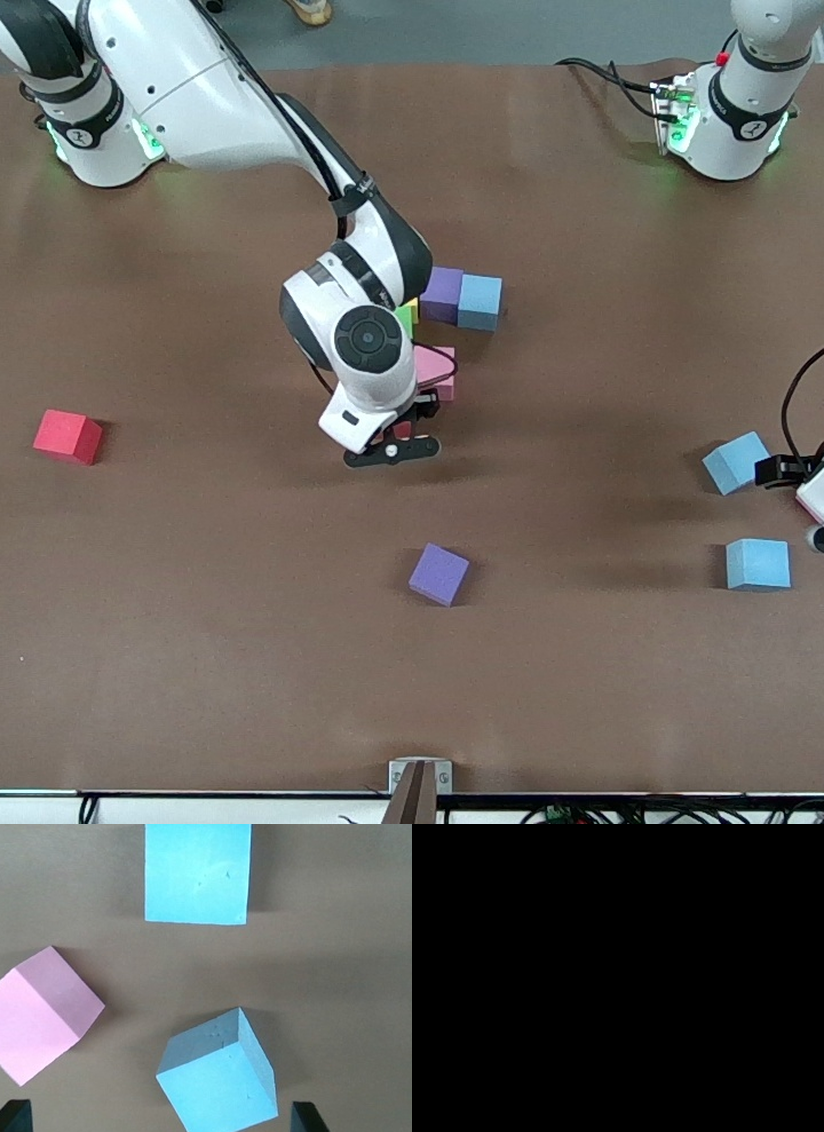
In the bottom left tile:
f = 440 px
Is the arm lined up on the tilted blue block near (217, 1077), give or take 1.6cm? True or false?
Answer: False.
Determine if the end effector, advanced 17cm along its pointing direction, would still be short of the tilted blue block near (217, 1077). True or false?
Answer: False.
